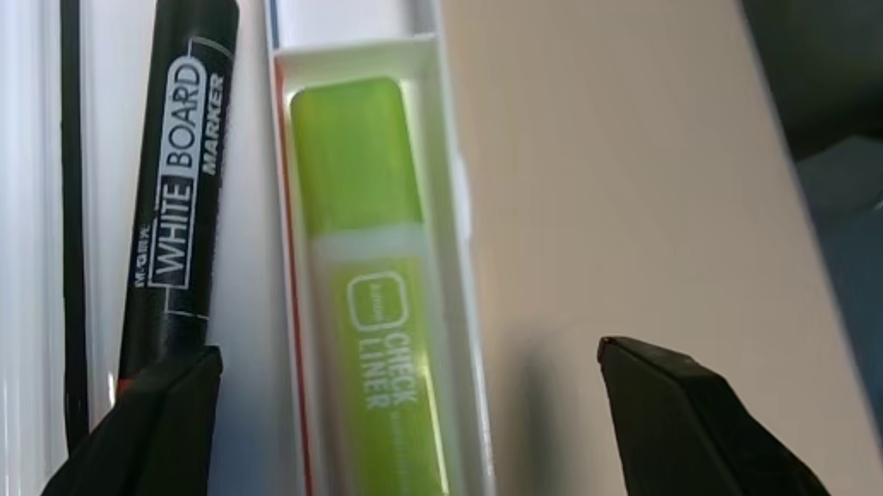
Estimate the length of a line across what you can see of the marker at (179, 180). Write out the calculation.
Actual span ≈ 1.7 cm
Edges: (139, 176), (219, 184)
Span in pixels = sqrt((219 - 139)^2 + (184 - 176)^2) = 80 px
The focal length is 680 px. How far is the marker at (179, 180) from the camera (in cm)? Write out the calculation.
Depth = focal length * actual span / span in pixels = 680 * 1.7 / 80 = 14.4 cm
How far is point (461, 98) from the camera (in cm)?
16.8
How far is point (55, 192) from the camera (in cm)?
14.8
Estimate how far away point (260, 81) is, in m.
0.161
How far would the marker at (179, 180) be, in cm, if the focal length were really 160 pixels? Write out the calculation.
Depth = focal length * actual span / span in pixels = 160 * 1.7 / 80 = 3.4 cm
